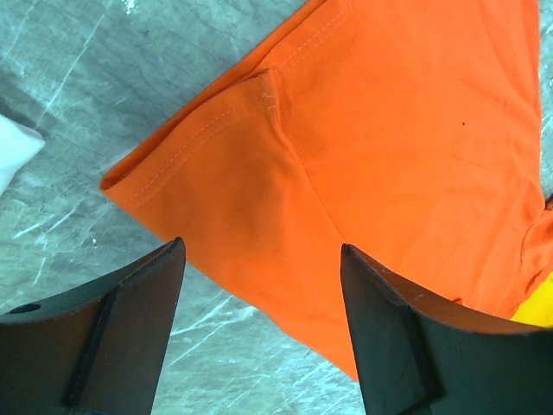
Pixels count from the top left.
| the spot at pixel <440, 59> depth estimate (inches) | 9.9 |
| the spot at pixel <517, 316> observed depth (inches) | 22.3 |
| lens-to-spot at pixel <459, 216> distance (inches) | 14.3 |
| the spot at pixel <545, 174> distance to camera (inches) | 16.0 |
